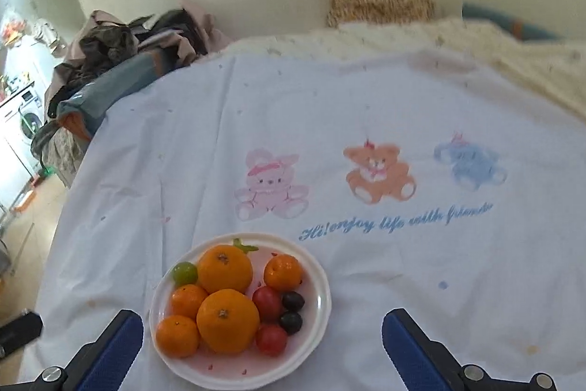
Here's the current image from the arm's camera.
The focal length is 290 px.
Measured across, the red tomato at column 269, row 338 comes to 3 centimetres.
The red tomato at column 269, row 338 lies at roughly 27 centimetres from the camera.
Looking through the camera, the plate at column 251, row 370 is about 26 centimetres away.
